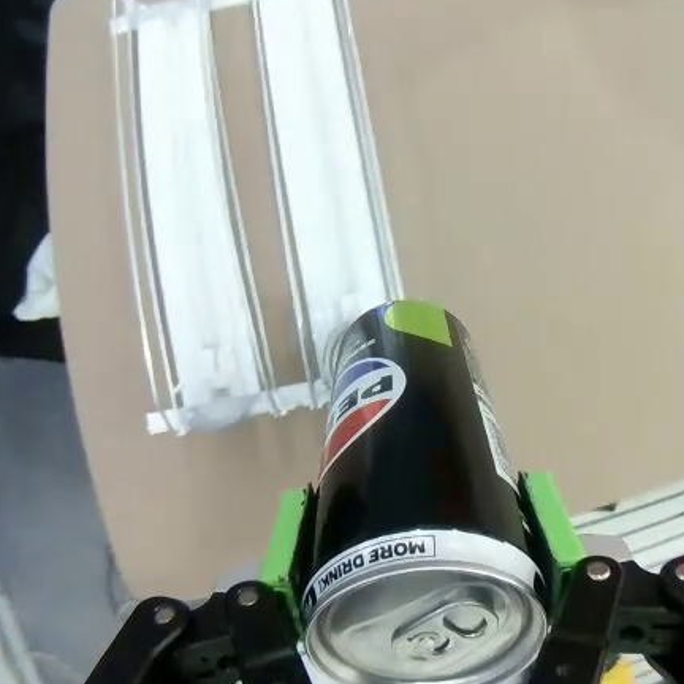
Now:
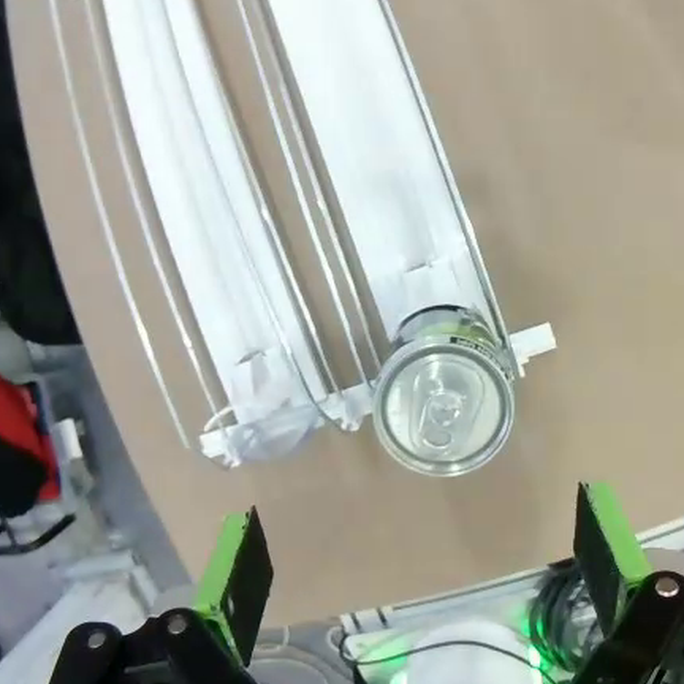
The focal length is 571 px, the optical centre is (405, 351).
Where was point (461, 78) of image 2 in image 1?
[399, 168]
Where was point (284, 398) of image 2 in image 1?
[226, 388]
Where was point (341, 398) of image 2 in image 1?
[271, 394]
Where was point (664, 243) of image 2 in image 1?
[530, 307]
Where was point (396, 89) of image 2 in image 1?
[352, 167]
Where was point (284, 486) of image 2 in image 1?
[210, 465]
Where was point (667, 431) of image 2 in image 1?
[523, 452]
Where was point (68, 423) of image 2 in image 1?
out of view
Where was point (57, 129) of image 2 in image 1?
[77, 138]
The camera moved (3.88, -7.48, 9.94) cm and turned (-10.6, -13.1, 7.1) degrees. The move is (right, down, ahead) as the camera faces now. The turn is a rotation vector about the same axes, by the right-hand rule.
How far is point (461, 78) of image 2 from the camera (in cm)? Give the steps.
In image 1: (399, 168)
Lens distortion: too large to triangulate
Depth by eye ≈ 32.4 cm
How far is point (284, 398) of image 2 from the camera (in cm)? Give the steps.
In image 1: (226, 388)
Lens distortion: small
Corrected for the turn = (226, 388) rotated by (10.6, 13.1, -7.1) degrees = (361, 296)
Parallax in y = 296 - 398 = -102 px
Pixels from centre = 296 - 351 = -55 px
Depth = (focal length × move down - pixels from centre × move ahead) / parallax = (571 × (-7.48) - (-55) × 9.94) / (-102) = (-4271.08 - (-546.7)) / (-102) = -3724.38 / (-102) = 36.5 cm
